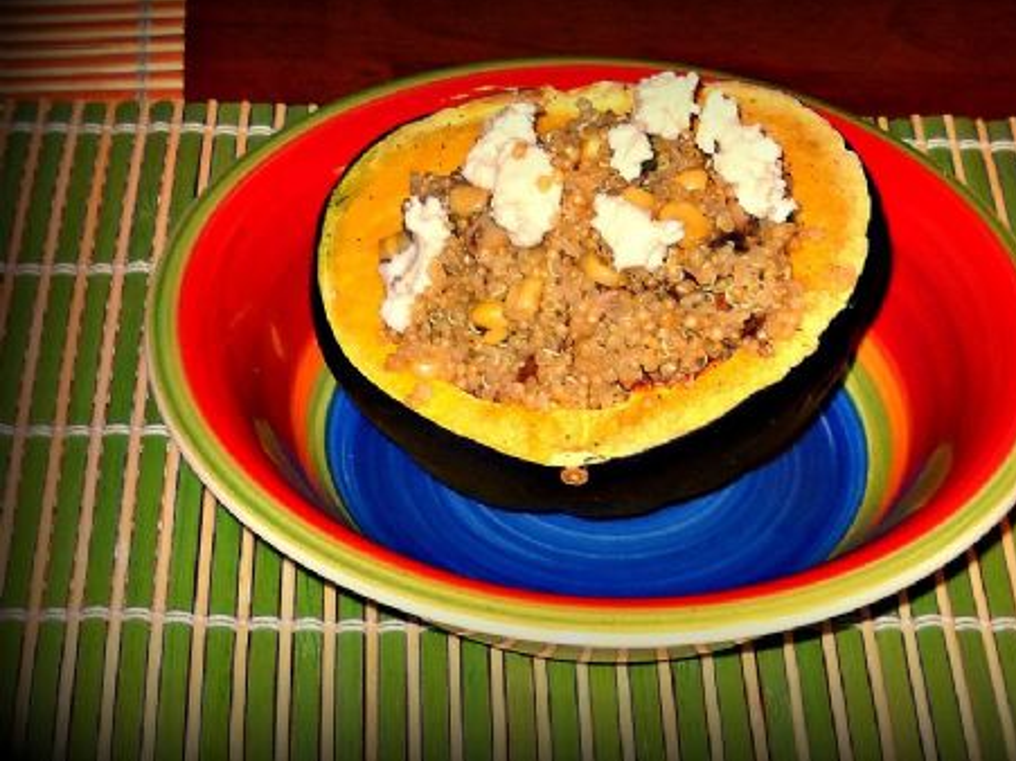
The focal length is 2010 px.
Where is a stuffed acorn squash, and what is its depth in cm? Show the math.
Position in the image: (598, 289)
Edge pixels: (318, 325), (868, 248)
Apparent size = √((868 − 318)² + (325 − 248)²) = 555 px
True size ≈ 12.6 cm
Depth = focal length × true size ÷ apparent size = 2010 × 12.6 ÷ 555 = 45.6 cm
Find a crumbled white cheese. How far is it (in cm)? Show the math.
Position in the image: (413, 260)
Edge pixels: (390, 325), (435, 199)
Apparent size = √((435 − 390)² + (325 − 199)²) = 134 px
True size ≈ 3.0 cm
Depth = focal length × true size ÷ apparent size = 2010 × 3.0 ÷ 134 = 45.0 cm
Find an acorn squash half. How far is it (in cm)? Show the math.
Position in the image: (652, 415)
Edge pixels: (323, 347), (868, 316)
Apparent size = √((868 − 323)² + (347 − 316)²) = 546 px
True size ≈ 12.6 cm
Depth = focal length × true size ÷ apparent size = 2010 × 12.6 ÷ 546 = 46.4 cm
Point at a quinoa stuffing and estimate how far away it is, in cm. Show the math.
Position in the image: (589, 264)
Edge pixels: (390, 287), (796, 233)
Apparent size = √((796 − 390)² + (287 − 233)²) = 410 px
True size ≈ 9.2 cm
Depth = focal length × true size ÷ apparent size = 2010 × 9.2 ÷ 410 = 45.1 cm
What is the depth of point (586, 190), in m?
0.45
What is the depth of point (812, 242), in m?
0.48
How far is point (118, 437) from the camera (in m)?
0.51
